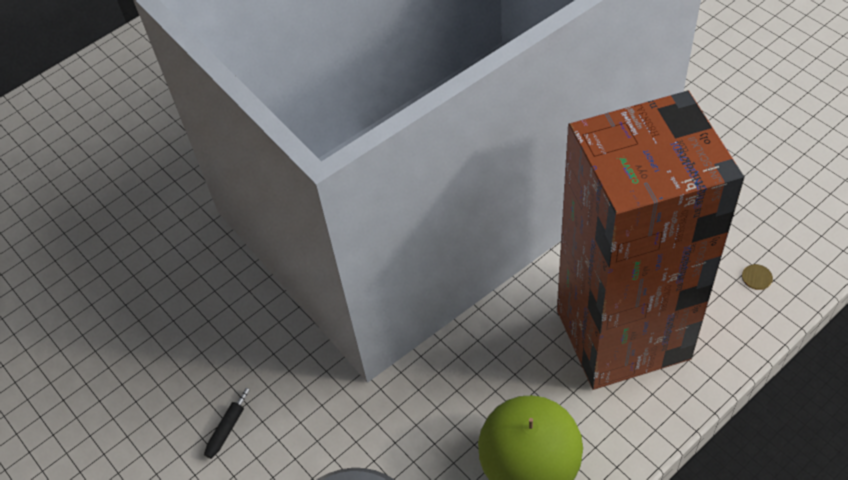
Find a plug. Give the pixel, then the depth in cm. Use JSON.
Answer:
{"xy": [225, 426], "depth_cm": 67.6}

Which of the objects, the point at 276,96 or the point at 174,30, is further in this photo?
the point at 276,96

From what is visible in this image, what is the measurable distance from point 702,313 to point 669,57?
17.7 centimetres

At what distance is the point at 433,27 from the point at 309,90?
4.74 inches

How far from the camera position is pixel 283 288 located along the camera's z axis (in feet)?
2.460

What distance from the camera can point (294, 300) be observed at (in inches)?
29.25

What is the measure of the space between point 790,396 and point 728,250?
88.1 centimetres

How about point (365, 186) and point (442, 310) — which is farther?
point (442, 310)

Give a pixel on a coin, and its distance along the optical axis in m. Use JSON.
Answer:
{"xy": [757, 277], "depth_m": 0.722}

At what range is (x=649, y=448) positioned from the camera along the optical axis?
0.655 meters

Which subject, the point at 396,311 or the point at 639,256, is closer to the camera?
the point at 639,256

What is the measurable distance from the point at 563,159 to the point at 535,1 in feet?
0.604

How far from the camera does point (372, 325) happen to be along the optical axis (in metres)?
0.652

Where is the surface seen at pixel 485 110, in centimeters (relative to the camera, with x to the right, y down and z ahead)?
(3.5, -7.5, 57.9)

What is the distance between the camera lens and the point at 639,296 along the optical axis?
59.7 cm

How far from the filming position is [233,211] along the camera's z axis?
29.26 inches

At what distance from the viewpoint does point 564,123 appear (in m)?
0.647

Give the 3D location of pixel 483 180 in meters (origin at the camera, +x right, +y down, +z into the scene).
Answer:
(0.037, -0.037, 0.627)

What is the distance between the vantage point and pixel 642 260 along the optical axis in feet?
1.855
